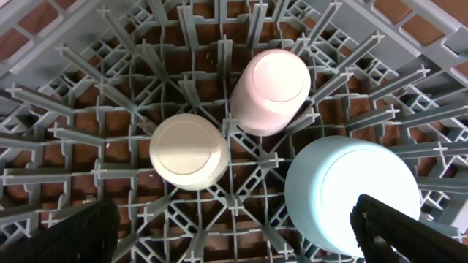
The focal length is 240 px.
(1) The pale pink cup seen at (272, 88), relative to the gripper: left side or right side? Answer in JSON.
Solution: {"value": "right"}
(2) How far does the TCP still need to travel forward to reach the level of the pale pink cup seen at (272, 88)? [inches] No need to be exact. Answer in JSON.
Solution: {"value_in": 5}
